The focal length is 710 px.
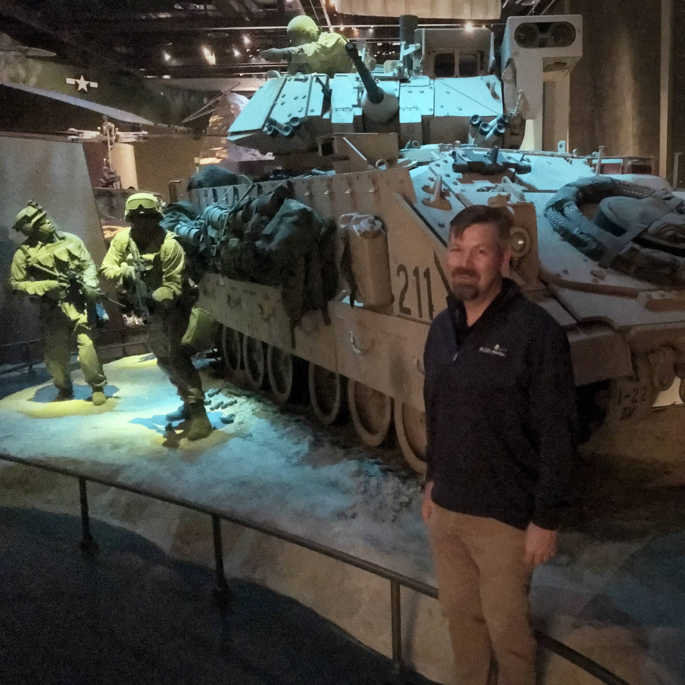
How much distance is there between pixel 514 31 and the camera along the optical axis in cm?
688

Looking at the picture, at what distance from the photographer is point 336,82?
23.2ft

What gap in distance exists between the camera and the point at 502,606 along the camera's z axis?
2.20 m

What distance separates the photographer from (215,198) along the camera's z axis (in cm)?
761

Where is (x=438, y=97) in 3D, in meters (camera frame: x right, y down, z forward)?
(0.91, -2.32, 6.74)

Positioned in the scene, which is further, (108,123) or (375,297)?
(108,123)

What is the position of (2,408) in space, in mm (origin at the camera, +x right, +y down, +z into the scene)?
(-3509, 683, 7363)

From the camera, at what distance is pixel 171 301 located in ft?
18.5

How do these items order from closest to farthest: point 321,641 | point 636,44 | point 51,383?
point 321,641 → point 51,383 → point 636,44

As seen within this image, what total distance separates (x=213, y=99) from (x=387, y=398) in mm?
14555

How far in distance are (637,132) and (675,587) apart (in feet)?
33.4

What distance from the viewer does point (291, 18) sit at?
14.2 meters

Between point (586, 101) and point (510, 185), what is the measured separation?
33.9 feet

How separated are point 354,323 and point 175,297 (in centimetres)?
153

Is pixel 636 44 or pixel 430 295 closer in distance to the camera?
pixel 430 295

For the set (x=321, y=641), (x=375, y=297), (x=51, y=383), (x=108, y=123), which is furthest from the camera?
(x=108, y=123)

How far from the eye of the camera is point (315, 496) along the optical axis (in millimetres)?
4609

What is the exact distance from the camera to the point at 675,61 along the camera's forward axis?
9984 millimetres

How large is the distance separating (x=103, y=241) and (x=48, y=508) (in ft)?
21.4

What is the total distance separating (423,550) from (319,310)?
7.85 feet

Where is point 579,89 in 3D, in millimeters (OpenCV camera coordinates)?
(4633, -4958, 13977)

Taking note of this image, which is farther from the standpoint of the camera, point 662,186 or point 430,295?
point 662,186

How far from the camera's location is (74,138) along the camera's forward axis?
46.0 ft
